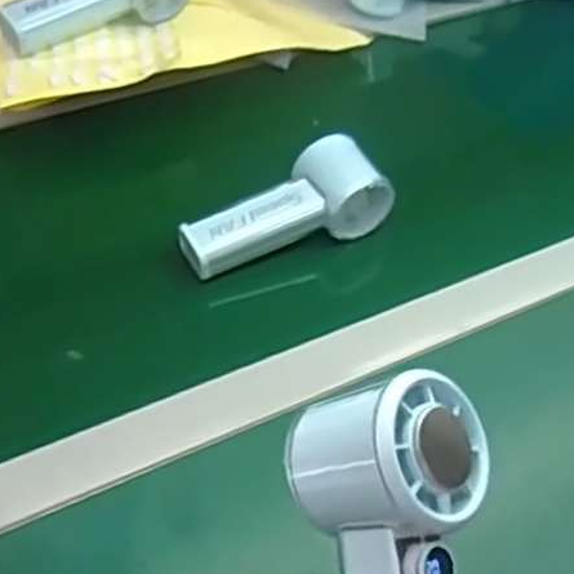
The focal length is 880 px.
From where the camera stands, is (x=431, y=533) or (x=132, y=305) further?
(x=132, y=305)

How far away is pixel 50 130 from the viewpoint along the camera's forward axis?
797mm

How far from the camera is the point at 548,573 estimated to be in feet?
1.604

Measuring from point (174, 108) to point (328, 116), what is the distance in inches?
5.67

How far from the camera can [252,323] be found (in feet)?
2.956

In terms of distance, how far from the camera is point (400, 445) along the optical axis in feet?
1.028

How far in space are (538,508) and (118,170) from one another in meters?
0.506

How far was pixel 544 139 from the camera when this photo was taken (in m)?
0.799

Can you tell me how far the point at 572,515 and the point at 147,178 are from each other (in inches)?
19.95

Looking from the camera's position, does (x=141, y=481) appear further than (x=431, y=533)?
Yes

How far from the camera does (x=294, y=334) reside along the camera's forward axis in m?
0.893

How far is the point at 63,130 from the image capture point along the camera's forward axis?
801mm

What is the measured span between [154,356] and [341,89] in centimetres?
33.5

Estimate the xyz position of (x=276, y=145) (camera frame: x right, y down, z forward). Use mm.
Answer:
(-10, -136, 838)

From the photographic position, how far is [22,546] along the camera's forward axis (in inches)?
18.37

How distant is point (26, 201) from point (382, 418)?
1.990 feet

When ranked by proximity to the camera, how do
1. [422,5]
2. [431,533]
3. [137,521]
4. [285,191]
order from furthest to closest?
[422,5], [285,191], [137,521], [431,533]

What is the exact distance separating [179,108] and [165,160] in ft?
0.175

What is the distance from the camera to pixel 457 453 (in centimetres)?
32.8

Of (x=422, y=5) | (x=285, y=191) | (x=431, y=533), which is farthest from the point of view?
(x=422, y=5)

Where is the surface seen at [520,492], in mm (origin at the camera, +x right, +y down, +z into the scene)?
(133, 117, 515)

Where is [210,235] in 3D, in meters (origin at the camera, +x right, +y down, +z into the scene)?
(-0.053, -0.036, 0.607)

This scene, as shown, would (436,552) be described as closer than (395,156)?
Yes
